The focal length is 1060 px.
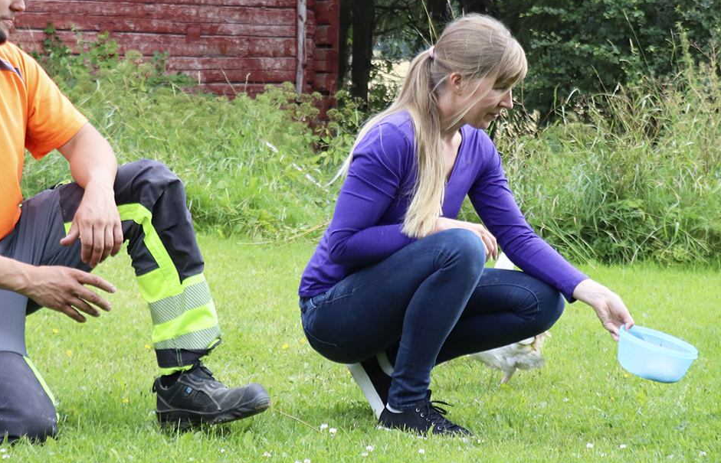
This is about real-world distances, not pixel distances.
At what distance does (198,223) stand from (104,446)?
501 cm

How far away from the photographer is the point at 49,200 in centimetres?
393

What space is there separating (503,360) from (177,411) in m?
1.59

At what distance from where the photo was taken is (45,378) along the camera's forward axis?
4.55m

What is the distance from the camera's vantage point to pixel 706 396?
4.48 m

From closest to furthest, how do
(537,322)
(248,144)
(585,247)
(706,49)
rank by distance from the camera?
(537,322) < (585,247) < (248,144) < (706,49)

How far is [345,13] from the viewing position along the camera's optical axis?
63.0ft

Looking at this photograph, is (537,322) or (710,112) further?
(710,112)

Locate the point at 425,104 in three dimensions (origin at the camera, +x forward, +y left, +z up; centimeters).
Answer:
(387, -24, 47)

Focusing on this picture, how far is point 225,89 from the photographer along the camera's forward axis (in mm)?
13140

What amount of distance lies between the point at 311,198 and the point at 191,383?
529 cm

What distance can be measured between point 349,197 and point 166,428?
1.03 metres

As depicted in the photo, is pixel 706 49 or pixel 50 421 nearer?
pixel 50 421

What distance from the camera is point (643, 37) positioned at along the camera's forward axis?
43.1ft

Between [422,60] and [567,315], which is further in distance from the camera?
[567,315]

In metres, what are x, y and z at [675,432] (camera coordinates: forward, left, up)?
(3.96, -1.19, -0.77)

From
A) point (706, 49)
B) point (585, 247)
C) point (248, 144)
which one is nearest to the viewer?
point (585, 247)

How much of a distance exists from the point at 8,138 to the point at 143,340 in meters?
1.70

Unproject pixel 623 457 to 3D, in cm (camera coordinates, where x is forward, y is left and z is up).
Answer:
(360, -90, -77)

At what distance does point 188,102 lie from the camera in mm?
11197

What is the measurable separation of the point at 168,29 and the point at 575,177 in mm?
6407

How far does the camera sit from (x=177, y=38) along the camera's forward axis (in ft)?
42.1

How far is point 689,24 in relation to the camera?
12842 mm
